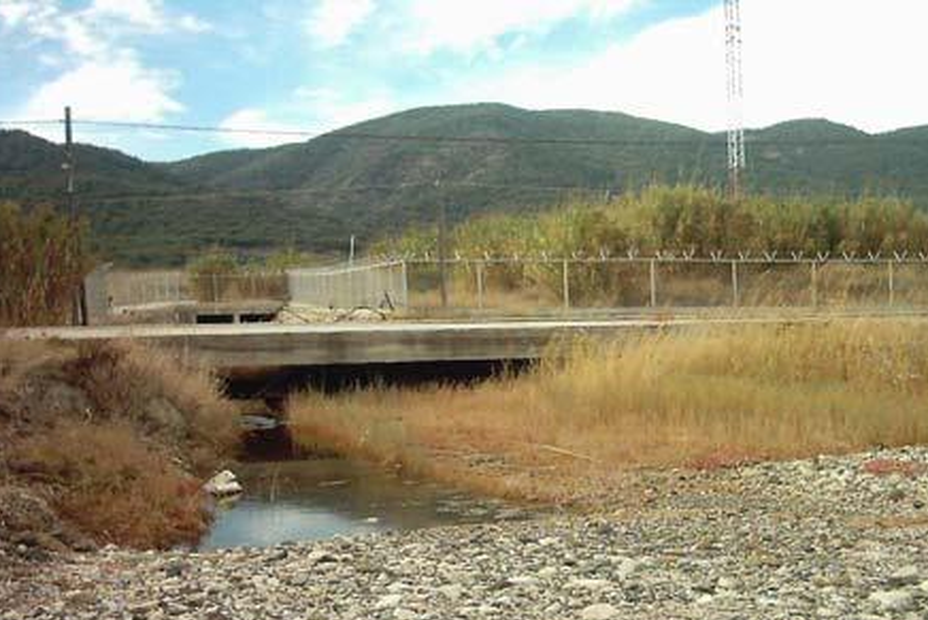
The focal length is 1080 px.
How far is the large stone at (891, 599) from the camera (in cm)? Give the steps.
Edge pixels: (869, 600), (913, 599)
Physical size ≈ 24.8 cm
Size in the image = √((913 - 869)² + (600 - 599)²) = 44 px
Depth = focal length · physical size / size in the image = 1080 · 24.8 / 44 = 608.7 cm
